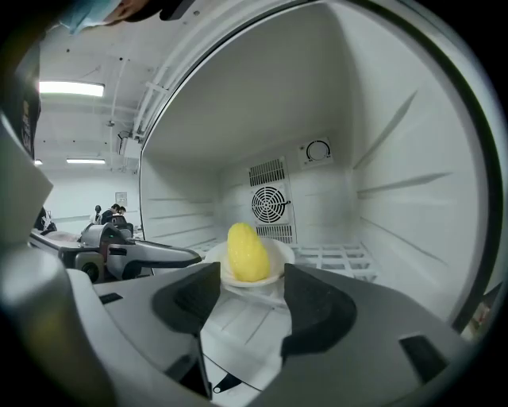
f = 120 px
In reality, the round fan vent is 82 millimeters wide.
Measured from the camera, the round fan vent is 268 millimeters away.
